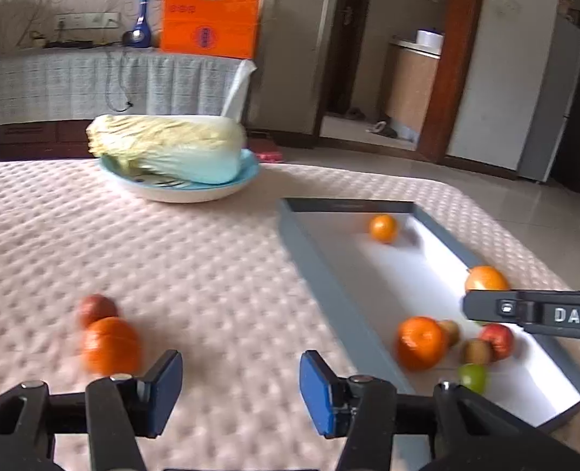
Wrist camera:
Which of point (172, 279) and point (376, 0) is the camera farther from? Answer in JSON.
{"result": "point (376, 0)"}
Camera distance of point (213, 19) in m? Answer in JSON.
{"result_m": 1.51}
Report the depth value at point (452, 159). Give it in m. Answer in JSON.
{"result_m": 2.72}
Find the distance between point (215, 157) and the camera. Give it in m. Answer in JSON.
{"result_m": 0.46}
